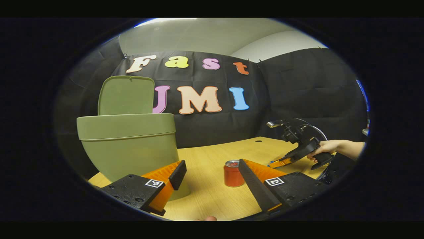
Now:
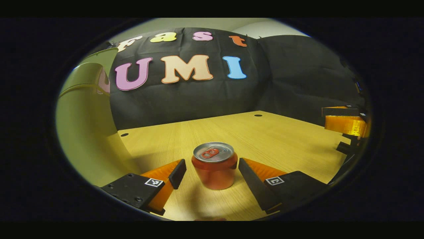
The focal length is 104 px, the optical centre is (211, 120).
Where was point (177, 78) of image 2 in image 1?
[192, 110]
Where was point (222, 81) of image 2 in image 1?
[229, 112]
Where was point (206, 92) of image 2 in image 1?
[215, 122]
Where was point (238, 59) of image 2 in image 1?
[241, 89]
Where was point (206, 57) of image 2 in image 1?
[215, 88]
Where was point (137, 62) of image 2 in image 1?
[156, 89]
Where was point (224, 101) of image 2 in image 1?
[230, 129]
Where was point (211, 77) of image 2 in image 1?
[220, 109]
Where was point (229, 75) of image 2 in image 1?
[234, 106]
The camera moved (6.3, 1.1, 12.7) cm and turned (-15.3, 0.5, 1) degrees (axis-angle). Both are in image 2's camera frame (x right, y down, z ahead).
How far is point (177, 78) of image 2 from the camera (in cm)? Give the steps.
Same point in image 1: (192, 110)
Lens distortion: too large to triangulate
Depth by eye ≈ 61.7 cm
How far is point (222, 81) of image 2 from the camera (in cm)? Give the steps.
Same point in image 1: (229, 112)
Lens distortion: too large to triangulate
Depth by eye ≈ 71.9 cm
